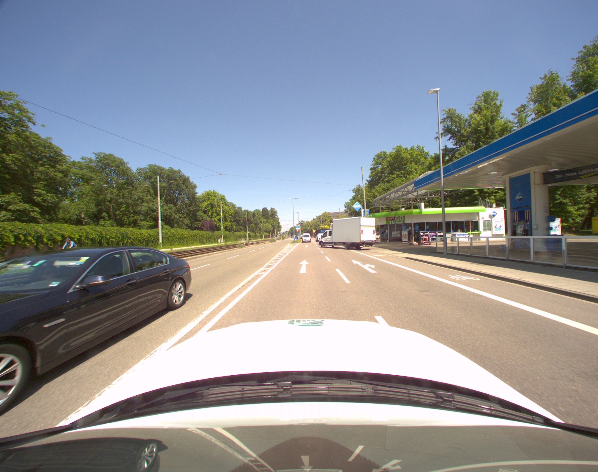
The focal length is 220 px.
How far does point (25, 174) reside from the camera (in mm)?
19458

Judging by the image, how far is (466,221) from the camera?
28378 mm

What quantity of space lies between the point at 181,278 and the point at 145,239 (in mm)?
29991

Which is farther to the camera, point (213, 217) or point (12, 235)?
point (213, 217)

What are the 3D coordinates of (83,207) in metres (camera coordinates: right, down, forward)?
(-34.24, -4.23, 34.84)

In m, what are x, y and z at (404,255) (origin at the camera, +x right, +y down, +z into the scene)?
(7.19, 1.43, 15.82)

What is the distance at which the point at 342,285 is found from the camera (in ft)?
22.5

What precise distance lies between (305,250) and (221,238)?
39704mm

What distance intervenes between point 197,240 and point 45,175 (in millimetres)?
22529

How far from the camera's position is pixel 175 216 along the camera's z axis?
44.4 metres

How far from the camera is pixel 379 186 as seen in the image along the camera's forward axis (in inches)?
2232

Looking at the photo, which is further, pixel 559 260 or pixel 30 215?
pixel 30 215

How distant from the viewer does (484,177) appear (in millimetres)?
14292

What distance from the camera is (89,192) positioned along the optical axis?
118 ft

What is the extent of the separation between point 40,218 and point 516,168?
34331 millimetres

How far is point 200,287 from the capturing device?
696cm

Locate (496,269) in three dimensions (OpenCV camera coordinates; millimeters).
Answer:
(7119, 1271, 8259)

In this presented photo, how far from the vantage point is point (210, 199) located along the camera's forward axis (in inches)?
2432

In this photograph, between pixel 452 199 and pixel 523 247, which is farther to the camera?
pixel 452 199

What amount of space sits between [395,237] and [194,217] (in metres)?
43.5

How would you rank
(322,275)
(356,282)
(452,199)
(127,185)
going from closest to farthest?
(356,282)
(322,275)
(127,185)
(452,199)

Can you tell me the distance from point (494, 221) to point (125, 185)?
52140mm

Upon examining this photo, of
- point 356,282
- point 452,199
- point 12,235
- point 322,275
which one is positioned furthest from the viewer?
point 452,199
